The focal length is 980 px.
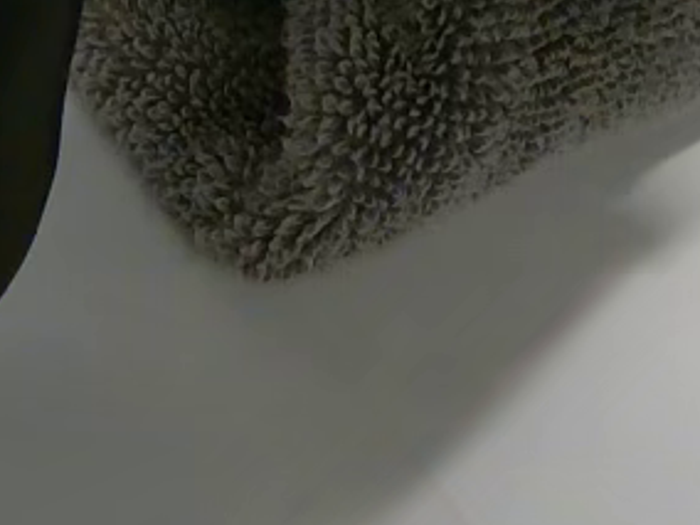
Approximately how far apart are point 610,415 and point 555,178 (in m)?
0.055

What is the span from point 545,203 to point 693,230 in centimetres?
4.4

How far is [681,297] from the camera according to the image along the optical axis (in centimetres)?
19.6

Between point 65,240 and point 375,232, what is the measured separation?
48 millimetres

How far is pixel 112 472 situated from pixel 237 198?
4.4cm

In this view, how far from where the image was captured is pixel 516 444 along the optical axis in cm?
15.2

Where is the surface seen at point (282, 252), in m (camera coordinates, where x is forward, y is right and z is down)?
(0.147, -0.010, -0.002)

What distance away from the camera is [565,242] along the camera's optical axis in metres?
0.188

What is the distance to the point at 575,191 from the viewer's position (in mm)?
199

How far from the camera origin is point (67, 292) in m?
0.131

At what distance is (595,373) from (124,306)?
0.082 meters

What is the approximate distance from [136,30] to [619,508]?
10.8 cm

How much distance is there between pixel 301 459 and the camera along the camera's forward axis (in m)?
0.133

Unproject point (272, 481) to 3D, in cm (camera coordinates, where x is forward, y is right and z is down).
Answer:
(12.9, -1.0, 2.8)

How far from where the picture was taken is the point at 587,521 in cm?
15.0

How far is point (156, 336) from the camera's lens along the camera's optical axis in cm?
13.3

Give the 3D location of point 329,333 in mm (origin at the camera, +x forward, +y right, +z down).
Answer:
(147, -3, 10)

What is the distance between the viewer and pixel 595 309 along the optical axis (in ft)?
0.593

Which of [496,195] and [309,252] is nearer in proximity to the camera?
[309,252]
